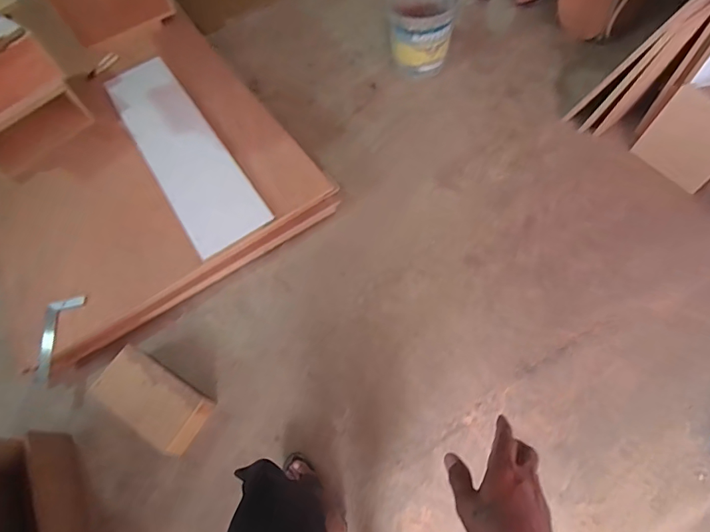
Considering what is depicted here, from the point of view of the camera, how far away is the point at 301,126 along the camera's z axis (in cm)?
198.5

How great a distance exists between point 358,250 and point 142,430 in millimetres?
960

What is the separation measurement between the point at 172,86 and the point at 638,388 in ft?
7.235

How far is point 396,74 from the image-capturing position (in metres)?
2.102

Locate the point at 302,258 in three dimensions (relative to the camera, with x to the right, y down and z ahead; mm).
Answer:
(-211, -31, 1683)

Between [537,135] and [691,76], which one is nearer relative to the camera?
[691,76]

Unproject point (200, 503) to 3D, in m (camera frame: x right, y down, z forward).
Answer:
(-0.475, 0.734, 1.291)

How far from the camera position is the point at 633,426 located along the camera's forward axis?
1.297 m

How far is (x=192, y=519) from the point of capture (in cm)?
127.7

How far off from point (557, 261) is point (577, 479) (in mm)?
721

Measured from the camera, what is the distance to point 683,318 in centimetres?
139.9

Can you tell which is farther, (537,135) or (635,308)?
(537,135)

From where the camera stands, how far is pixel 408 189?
1749 millimetres

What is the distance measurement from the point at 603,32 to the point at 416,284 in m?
1.576

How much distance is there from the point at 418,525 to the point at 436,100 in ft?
5.728

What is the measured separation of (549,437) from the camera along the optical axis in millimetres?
1288

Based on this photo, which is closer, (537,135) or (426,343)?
(426,343)

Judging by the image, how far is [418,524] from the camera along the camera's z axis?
48.37 inches

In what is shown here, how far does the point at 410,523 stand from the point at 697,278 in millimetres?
1304

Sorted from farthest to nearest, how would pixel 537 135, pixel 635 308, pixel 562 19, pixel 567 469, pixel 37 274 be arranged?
pixel 562 19 > pixel 537 135 > pixel 37 274 > pixel 635 308 > pixel 567 469

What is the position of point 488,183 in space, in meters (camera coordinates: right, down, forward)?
(0.556, -0.341, 1.723)

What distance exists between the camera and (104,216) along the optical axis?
1894 mm

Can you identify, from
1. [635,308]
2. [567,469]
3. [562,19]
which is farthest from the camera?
[562,19]
